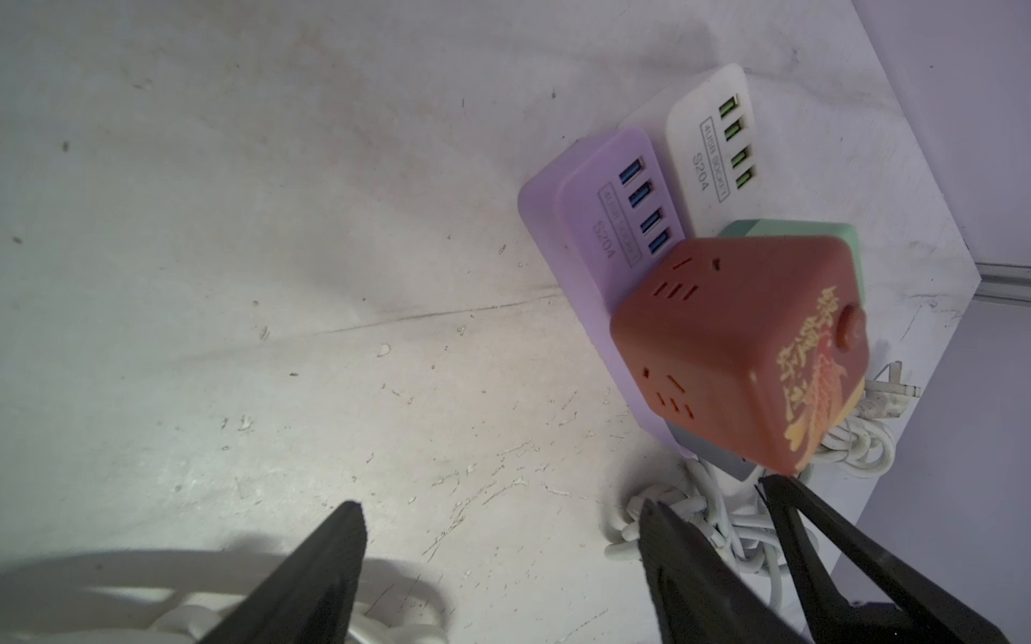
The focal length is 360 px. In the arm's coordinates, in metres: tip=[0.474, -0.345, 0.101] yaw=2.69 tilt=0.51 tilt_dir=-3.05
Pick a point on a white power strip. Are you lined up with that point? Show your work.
White power strip: pixel (696, 119)
Spot straight below the gripper: (436, 403)
Gap right in the picture ~ 0.111 m
Gap up in the picture ~ 0.115 m
Picture right, in the arm's axes = (cos(yaw), sin(yaw)) = (cos(2.69), sin(2.69)) = (-0.900, 0.436)
Picture up, in the arm's axes = (-sin(yaw), cos(yaw)) = (-0.436, -0.900)
Move = gap right * picture right + gap up * picture up = 0.111 * (-0.900, 0.436) + 0.115 * (-0.436, -0.900) = (-0.150, -0.055) m
New position = tip + move = (0.474, -0.345) + (-0.150, -0.055) = (0.324, -0.400) m
Length of the move = sqrt((-0.150)**2 + (-0.055)**2) = 0.160 m
Lined up (within 0.02 m)? 0.160 >= 0.02, so no
